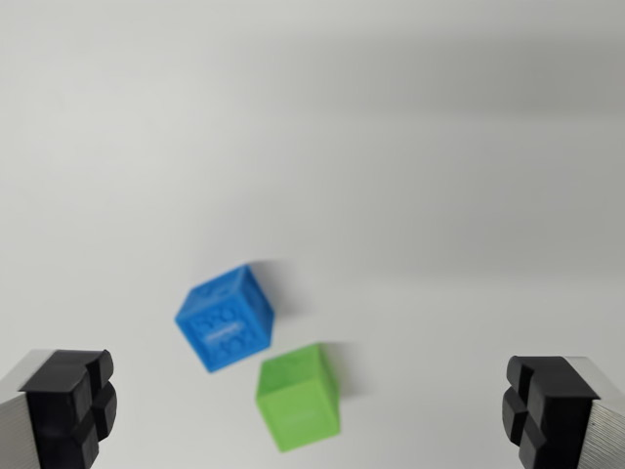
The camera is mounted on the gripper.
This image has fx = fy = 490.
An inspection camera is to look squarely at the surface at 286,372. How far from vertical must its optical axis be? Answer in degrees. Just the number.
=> 89
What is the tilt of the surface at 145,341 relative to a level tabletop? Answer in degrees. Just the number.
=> 0
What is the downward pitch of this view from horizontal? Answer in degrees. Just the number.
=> 72
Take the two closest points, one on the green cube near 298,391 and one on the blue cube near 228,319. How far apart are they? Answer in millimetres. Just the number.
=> 32
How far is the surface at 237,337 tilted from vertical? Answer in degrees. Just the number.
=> 88
